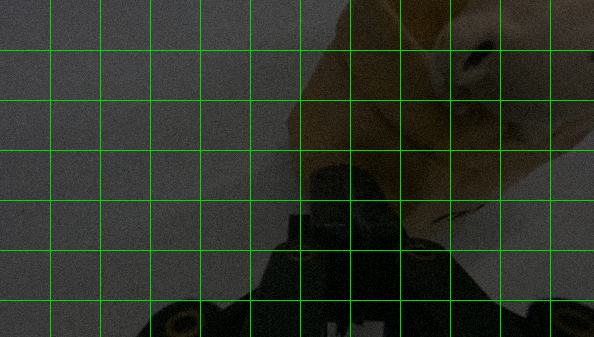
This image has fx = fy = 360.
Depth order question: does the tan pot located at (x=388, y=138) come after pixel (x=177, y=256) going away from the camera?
No
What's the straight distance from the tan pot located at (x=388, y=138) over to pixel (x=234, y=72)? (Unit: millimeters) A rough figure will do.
105 millimeters
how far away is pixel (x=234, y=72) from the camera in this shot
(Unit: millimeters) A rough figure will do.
164 millimeters
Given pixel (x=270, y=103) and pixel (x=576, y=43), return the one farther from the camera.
Pixel (x=270, y=103)
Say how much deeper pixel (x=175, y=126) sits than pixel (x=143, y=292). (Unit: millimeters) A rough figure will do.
32 millimeters
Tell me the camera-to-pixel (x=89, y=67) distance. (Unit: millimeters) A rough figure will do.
153 millimeters
